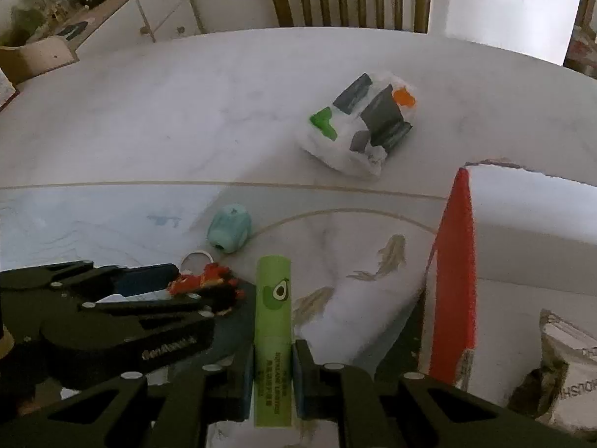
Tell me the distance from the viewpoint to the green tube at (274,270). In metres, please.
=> Around 0.131 m.
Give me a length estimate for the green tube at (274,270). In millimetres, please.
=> Maybe 61 mm.
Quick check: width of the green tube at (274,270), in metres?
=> 0.013 m or so.
